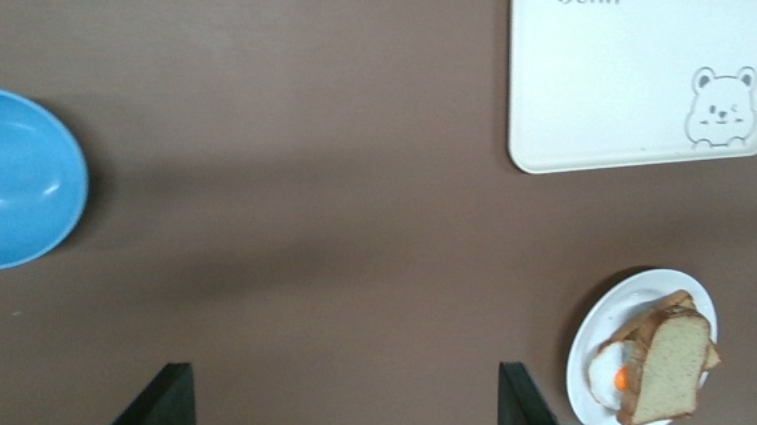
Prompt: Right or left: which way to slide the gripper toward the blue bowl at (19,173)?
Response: left

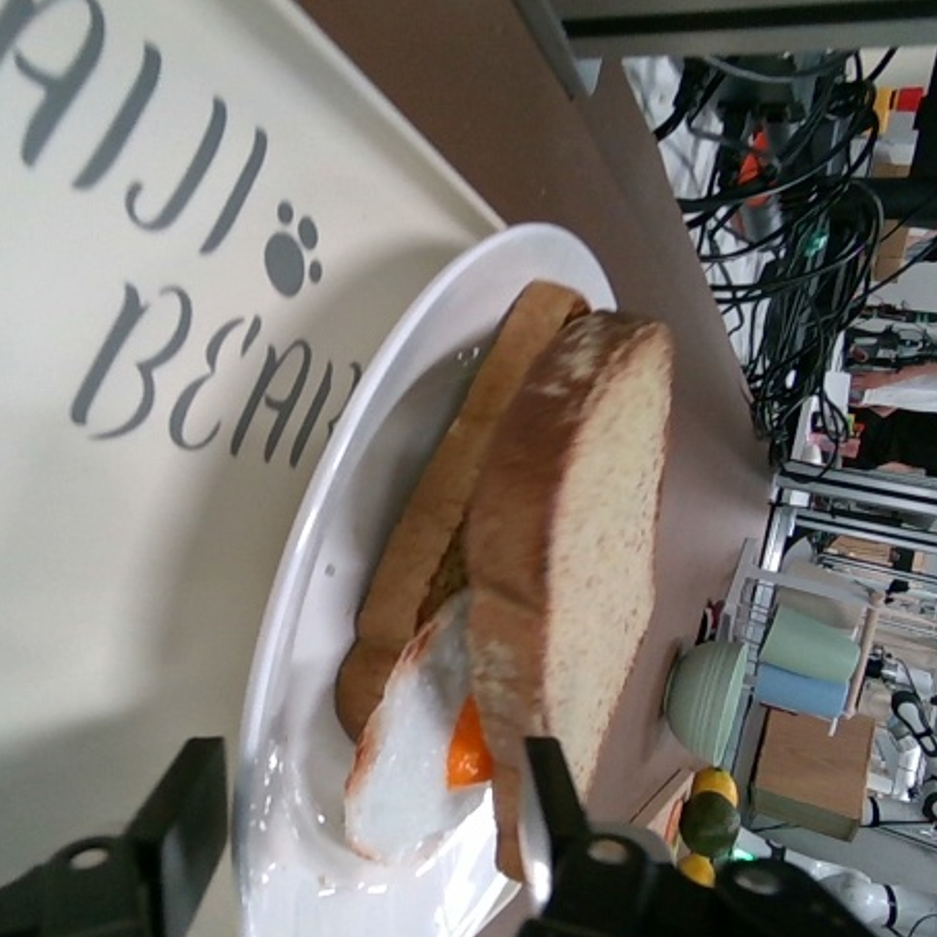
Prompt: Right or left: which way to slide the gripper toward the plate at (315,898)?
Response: left

